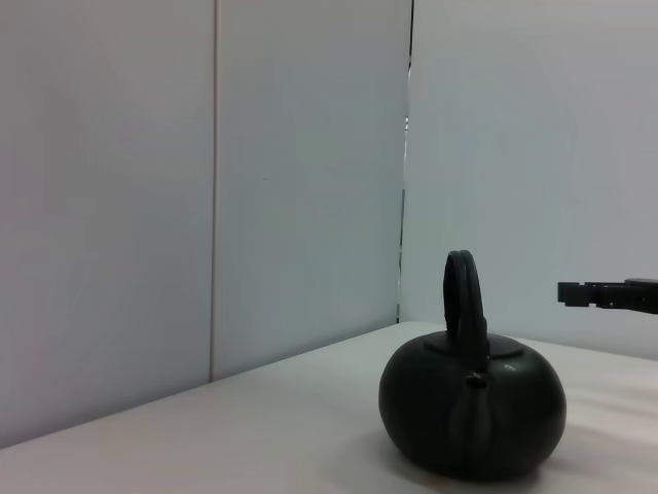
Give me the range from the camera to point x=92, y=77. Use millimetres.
503
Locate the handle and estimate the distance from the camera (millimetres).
x=463, y=301, 430 mm
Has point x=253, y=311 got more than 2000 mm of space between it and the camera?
no
